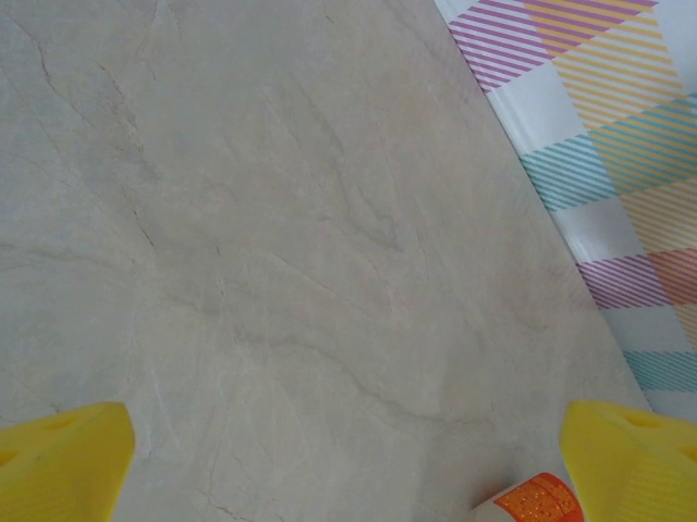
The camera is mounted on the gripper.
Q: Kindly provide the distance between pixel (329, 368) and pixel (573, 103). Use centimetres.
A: Close to 37 cm.
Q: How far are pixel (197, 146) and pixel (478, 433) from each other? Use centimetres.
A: Straight line: 35 cm.
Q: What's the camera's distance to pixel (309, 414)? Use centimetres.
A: I'd say 30 cm.
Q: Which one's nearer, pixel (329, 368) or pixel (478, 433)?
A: That would be pixel (329, 368).
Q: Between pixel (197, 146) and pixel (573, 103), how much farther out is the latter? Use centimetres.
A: Pixel (573, 103) is farther by 16 cm.
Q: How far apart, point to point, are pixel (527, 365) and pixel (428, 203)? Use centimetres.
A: approx 22 cm
